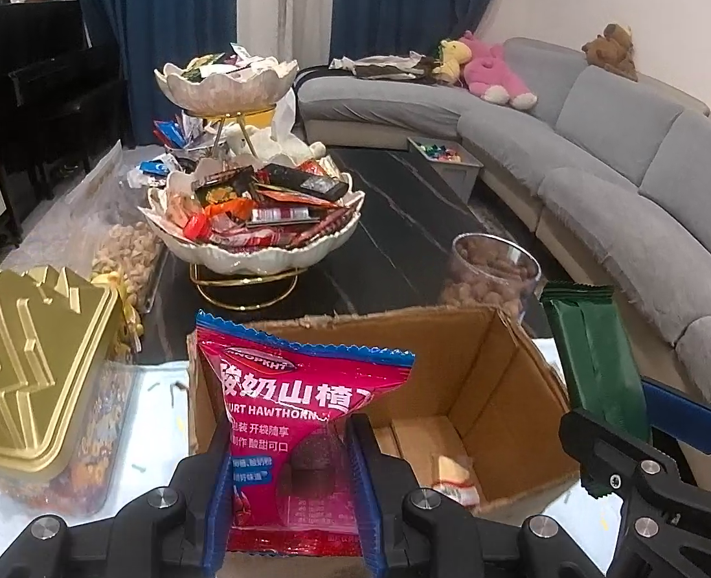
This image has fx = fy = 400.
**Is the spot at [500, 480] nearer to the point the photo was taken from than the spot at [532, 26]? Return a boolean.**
true

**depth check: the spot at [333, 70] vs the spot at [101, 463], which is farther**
Looks like the spot at [333, 70].

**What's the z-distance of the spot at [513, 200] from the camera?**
I'd say 144 cm.

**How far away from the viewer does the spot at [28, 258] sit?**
I'd say 117 cm.

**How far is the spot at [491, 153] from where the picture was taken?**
Maybe 151 cm.

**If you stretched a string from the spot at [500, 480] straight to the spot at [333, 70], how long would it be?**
The distance is about 212 cm.

